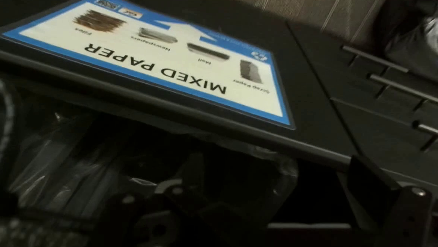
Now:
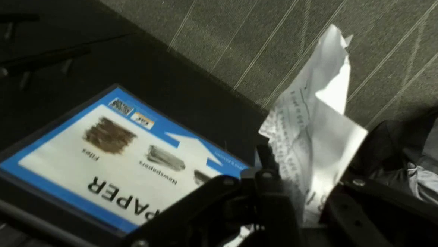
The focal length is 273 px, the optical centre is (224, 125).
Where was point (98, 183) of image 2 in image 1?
[94, 47]
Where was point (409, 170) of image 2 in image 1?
[426, 26]
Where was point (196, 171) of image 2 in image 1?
[189, 44]
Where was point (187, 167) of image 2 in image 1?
[180, 41]
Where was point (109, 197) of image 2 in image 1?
[105, 55]
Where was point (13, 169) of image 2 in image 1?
[15, 36]
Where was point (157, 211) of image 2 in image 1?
[152, 64]
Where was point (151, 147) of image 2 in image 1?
[141, 28]
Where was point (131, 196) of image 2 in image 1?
[126, 55]
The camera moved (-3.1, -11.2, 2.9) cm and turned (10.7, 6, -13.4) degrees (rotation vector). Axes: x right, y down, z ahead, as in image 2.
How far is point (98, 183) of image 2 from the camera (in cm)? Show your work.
Same point in image 1: (94, 47)
Lens distortion: small
With the camera's turn undone = (94, 47) rotated by (-10.7, -6, 13.4) degrees = (81, 66)
Parallax in y = 66 - 183 = -117 px
Pixels from centre = 66 - 125 = -59 px
Depth = (focal length · move down - pixels from centre · move ahead) / parallax = (273 · (-11.2) - (-59) · 2.9) / (-117) = (-3057.6 - (-171.1)) / (-117) = -2886.5 / (-117) = 24.7 cm
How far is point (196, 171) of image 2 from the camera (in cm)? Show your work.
Same point in image 1: (189, 44)
Lens distortion: small
With the camera's turn undone = (189, 44) rotated by (-10.7, -6, 13.4) degrees = (175, 87)
Parallax in y = 87 - 171 = -84 px
Pixels from centre = 87 - 125 = -38 px
Depth = (focal length · move down - pixels from centre · move ahead) / parallax = (273 · (-11.2) - (-38) · 2.9) / (-84) = (-3057.6 - (-110.2)) / (-84) = -2947.4 / (-84) = 35.1 cm
